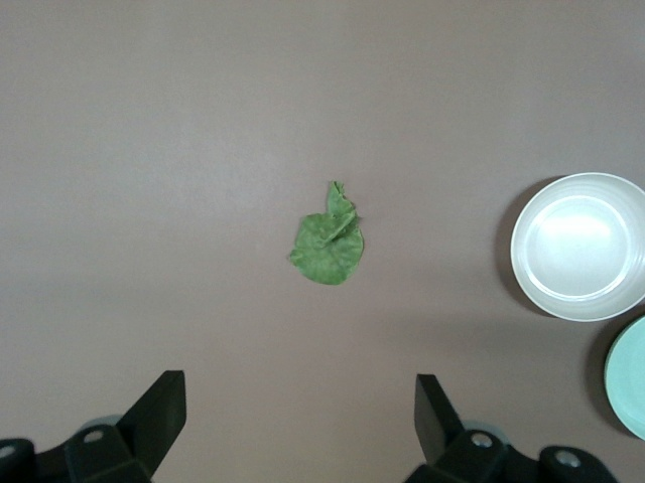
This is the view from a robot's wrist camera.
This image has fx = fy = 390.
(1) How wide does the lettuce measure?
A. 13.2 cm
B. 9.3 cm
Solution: B. 9.3 cm
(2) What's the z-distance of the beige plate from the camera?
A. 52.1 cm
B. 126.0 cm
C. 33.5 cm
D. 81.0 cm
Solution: A. 52.1 cm
